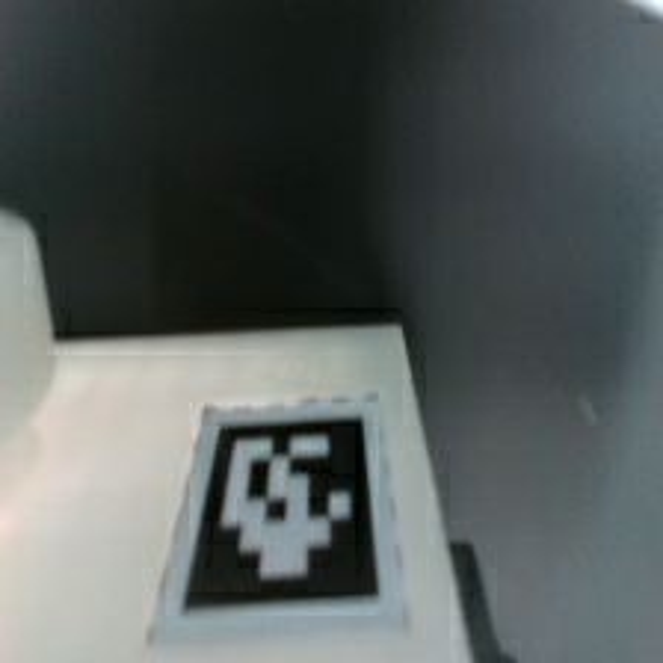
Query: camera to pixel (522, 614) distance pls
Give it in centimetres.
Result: About 10.9 cm
